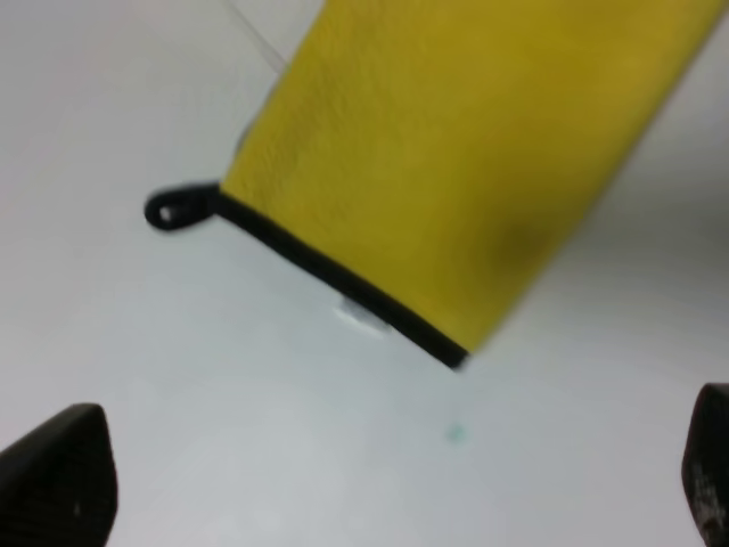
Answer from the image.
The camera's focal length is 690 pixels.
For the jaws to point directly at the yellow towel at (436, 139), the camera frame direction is up.
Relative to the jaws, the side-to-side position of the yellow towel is 0.024 meters to the right.
